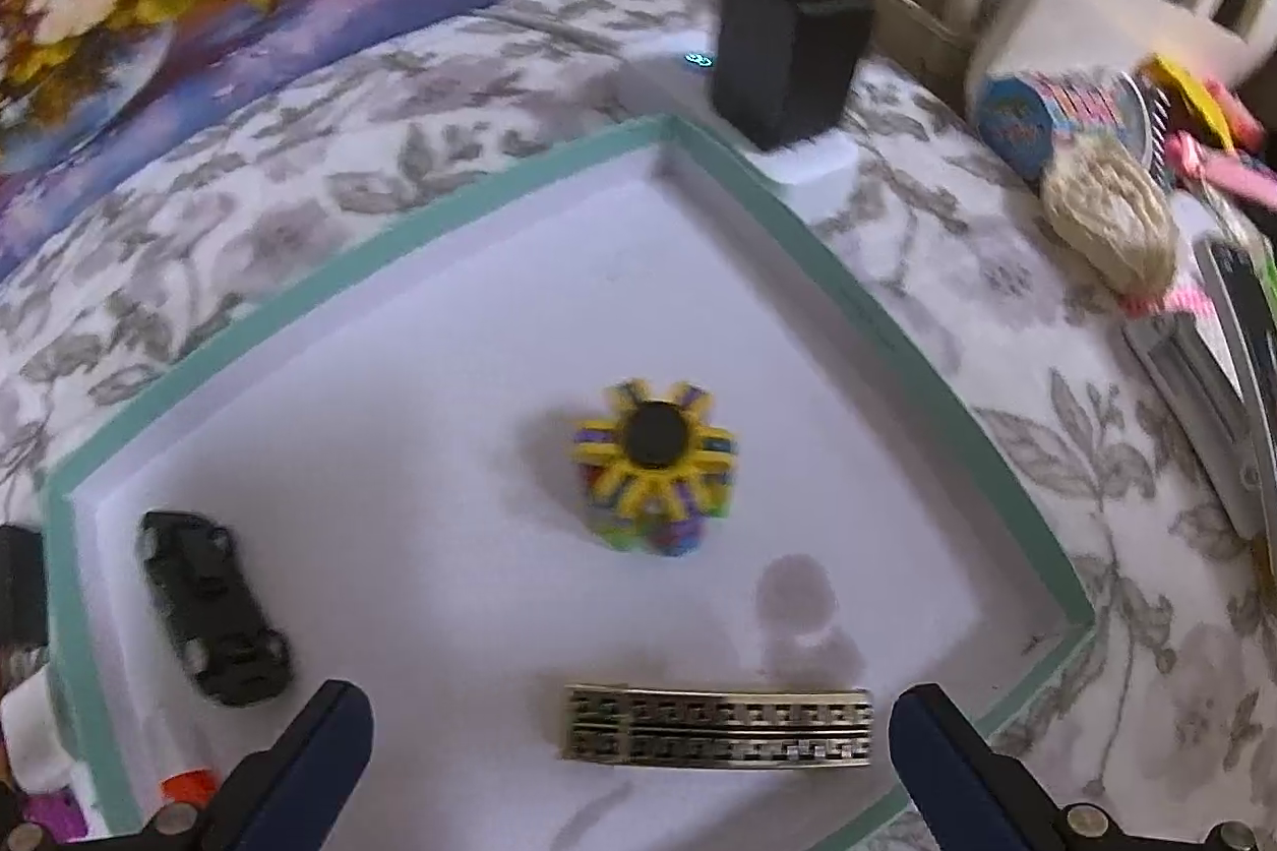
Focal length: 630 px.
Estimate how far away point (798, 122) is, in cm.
18.5
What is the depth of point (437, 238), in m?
0.204
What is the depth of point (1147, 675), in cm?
15.8
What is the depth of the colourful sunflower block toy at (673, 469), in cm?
15.5
